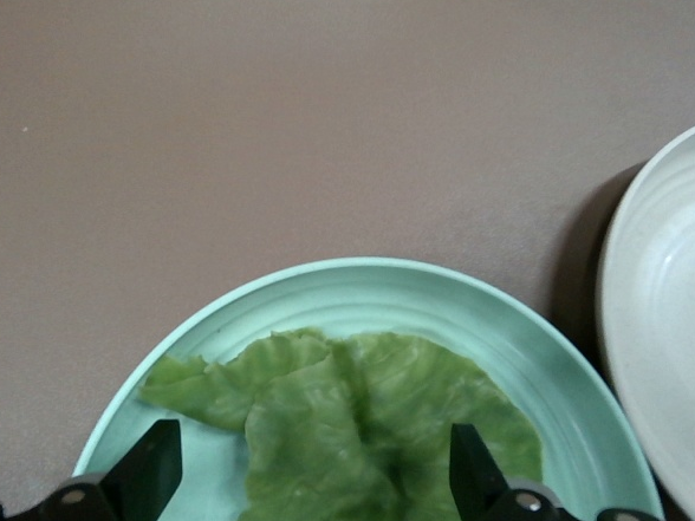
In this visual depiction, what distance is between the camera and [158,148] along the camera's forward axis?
19.8 centimetres

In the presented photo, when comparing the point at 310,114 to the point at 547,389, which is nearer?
the point at 547,389

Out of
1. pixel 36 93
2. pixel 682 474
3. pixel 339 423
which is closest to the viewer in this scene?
pixel 339 423

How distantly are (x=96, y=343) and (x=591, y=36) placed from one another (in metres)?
0.274

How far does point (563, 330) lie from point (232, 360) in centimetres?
13.9

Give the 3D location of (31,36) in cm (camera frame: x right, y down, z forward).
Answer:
(-14.1, -10.0, 20.5)

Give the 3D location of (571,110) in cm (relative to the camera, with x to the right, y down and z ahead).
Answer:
(10.9, -7.3, 22.4)

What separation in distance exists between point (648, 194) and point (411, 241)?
0.104 meters

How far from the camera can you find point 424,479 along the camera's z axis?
0.152 metres

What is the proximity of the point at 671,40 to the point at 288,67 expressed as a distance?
0.200 meters

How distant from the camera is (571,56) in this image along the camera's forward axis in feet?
0.762

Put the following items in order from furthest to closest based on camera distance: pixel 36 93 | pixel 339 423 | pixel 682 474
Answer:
pixel 36 93
pixel 682 474
pixel 339 423

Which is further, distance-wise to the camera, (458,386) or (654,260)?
(654,260)

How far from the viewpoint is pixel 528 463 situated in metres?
0.156

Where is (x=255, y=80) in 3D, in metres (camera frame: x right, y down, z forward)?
(-0.042, -0.082, 0.211)

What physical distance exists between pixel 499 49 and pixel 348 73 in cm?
7.8

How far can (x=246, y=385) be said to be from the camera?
15.4cm

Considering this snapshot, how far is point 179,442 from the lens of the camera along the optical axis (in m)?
0.148

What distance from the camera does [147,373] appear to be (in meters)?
0.147

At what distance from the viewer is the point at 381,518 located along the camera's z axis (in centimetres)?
14.9

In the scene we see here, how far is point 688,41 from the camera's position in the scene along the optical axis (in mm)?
242

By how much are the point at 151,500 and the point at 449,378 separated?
9.9cm

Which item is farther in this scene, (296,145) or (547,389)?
(296,145)
